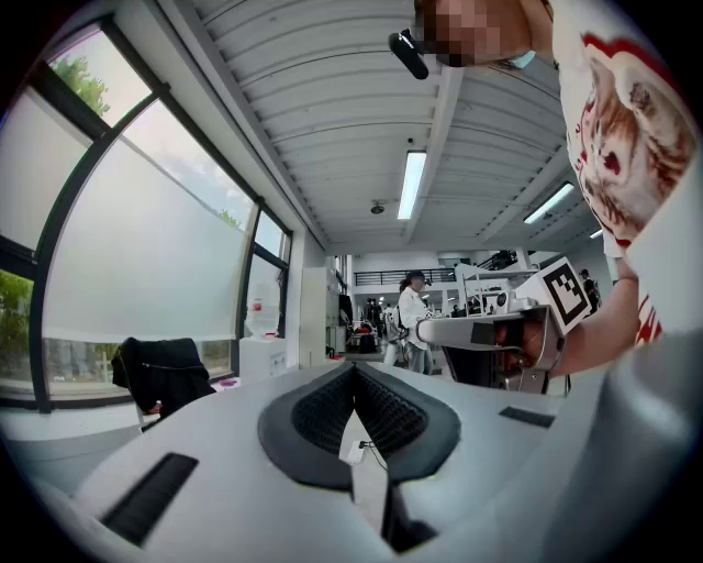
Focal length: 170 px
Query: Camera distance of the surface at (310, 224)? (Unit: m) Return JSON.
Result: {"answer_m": 3.07}
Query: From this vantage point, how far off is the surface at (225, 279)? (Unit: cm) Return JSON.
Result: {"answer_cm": 151}
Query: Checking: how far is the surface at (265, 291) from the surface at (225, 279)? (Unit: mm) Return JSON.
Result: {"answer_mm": 683}
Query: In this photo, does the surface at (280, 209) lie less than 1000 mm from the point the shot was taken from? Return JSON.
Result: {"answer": false}
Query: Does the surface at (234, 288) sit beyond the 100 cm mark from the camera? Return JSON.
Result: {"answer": true}
